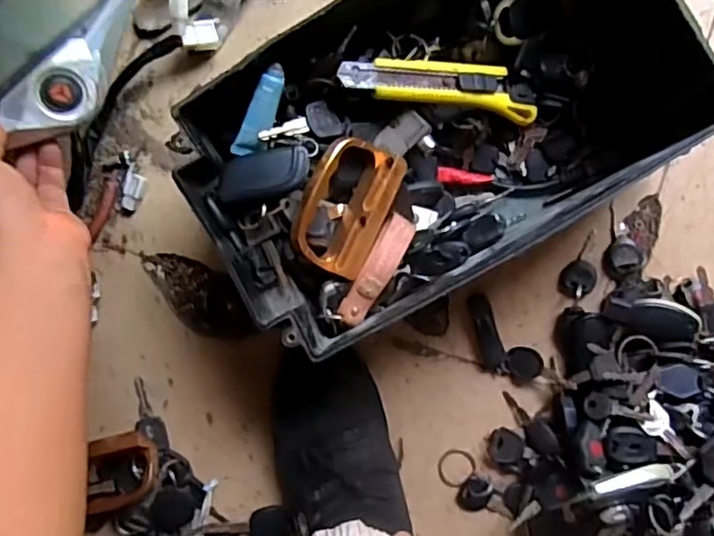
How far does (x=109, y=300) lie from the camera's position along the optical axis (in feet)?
1.811

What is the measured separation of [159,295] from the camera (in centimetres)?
55.2

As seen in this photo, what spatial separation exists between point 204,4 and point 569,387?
444 mm

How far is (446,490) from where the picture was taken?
1.750ft

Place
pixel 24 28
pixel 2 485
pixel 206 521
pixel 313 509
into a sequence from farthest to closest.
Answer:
pixel 206 521
pixel 313 509
pixel 24 28
pixel 2 485

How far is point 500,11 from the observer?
47.0 centimetres

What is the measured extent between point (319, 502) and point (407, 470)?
0.304ft

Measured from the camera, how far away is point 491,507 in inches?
20.90

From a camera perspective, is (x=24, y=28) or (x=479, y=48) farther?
(x=479, y=48)

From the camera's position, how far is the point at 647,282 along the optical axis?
51.4 centimetres

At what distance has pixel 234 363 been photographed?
0.549m

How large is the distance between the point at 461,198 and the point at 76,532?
365mm

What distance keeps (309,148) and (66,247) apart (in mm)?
172

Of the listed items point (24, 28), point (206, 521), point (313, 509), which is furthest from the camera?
point (206, 521)

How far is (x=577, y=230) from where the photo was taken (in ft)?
1.723

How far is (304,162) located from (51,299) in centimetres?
18.5

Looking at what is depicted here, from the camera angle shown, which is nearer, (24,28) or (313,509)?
(24,28)

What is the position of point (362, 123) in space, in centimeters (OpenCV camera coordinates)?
(0.4, -11.0, 47.2)

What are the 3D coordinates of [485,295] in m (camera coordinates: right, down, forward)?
(0.109, 0.023, 0.527)

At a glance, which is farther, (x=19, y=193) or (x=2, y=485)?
(x=19, y=193)

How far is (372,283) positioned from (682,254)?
0.907ft

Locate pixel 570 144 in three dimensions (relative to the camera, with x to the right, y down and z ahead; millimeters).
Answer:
(177, -103, 510)

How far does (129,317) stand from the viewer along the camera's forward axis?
55.3 centimetres
